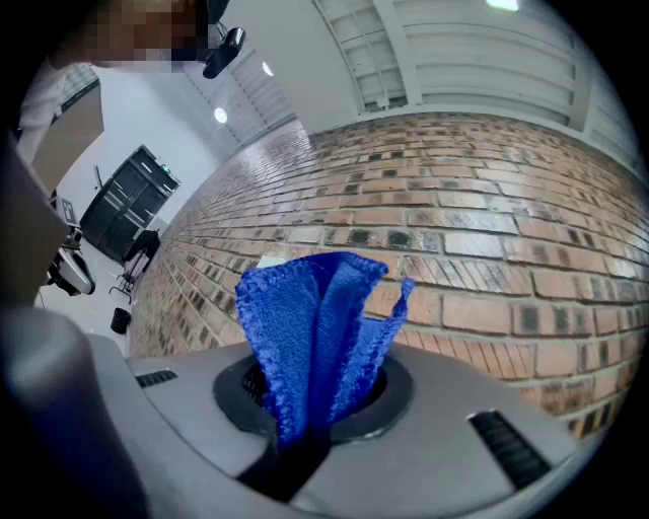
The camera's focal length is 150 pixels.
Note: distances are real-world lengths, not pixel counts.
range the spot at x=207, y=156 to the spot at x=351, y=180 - 5269 mm
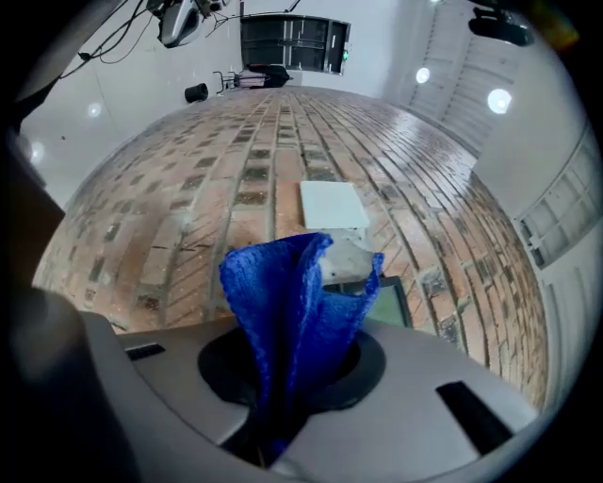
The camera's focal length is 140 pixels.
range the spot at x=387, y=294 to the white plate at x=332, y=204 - 132 mm
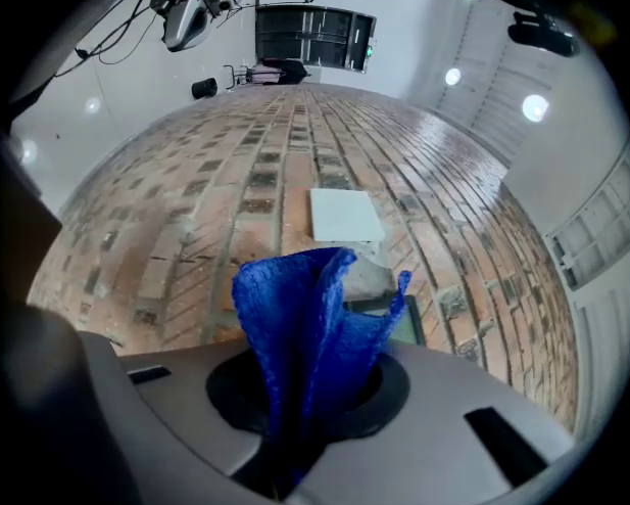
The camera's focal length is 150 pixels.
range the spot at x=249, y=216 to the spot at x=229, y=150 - 240 mm
